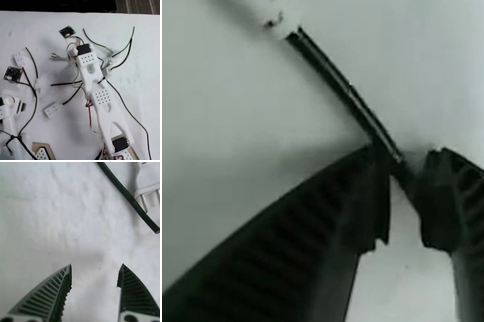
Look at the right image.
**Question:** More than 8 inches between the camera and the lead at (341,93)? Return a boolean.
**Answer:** false

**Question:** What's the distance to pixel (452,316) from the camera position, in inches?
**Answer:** 5.2 inches, roughly.

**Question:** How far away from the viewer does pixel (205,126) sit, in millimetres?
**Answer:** 129 millimetres from the camera.

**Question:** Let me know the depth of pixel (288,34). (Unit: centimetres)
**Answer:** Close to 12.1 centimetres.

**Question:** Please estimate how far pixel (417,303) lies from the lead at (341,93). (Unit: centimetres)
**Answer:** I'd say 4.4 centimetres.

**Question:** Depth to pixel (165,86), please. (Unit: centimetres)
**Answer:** Maybe 12.8 centimetres.

